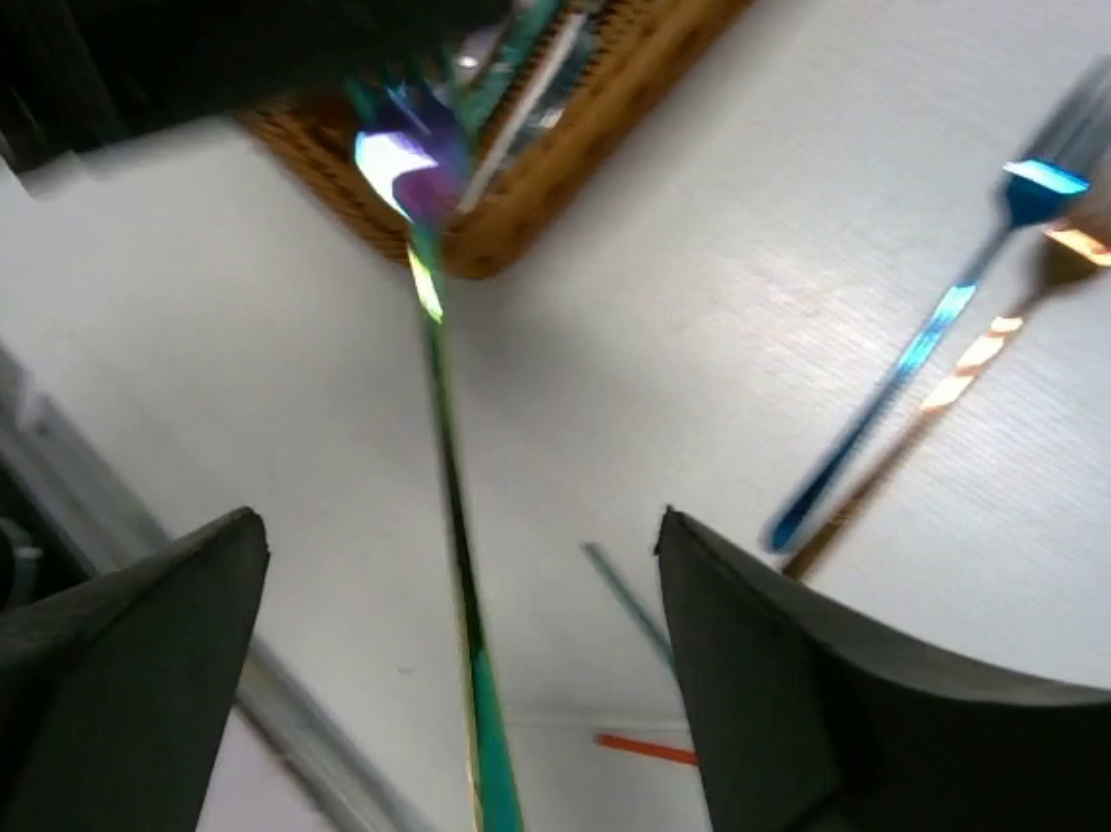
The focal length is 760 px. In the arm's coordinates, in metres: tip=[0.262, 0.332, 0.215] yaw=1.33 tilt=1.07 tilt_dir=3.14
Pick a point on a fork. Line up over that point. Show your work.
Fork: at (1048, 176)
Spot straight below the gripper: (660, 536)
Gap right in the image: about 0.150 m
Gap up in the image: about 0.134 m
Image right, in the arm's axes = (cos(yaw), sin(yaw)) = (cos(1.33), sin(1.33)) = (0.238, 0.971)
Image up, in the arm's axes = (-sin(yaw), cos(yaw)) = (-0.971, 0.238)
Move = gap right * image right + gap up * image up = 0.150 * (0.238, 0.971) + 0.134 * (-0.971, 0.238) = (-0.094, 0.178) m
Goal = tip + move = (0.262, 0.332) + (-0.094, 0.178) = (0.168, 0.510) m
Distance to move = sqrt((-0.094)^2 + 0.178^2) = 0.201 m
Lined up before moving (within 0.02 m)? 0.201 >= 0.02, so no
